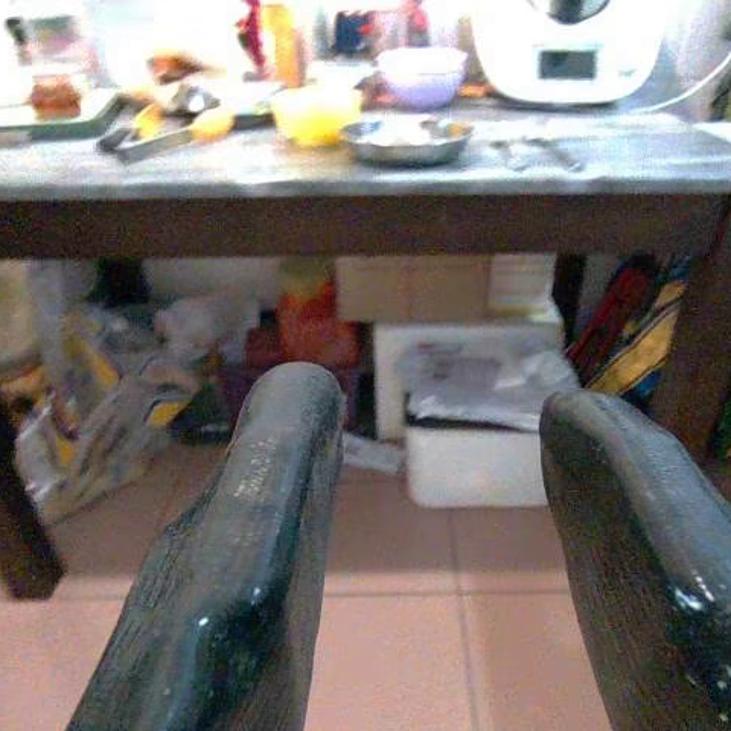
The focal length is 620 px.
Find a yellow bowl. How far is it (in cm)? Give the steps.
Pixel: (311, 114)
Edges: (274, 115), (358, 115)
Span in the image = 358 − 274 = 84 px
Physical span ≈ 9.6 cm
Distance from the camera = focal length × physical span ÷ span in the image = 620 × 9.6 ÷ 84 = 70.9 cm
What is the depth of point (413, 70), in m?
0.890
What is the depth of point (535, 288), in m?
1.194
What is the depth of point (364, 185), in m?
0.617
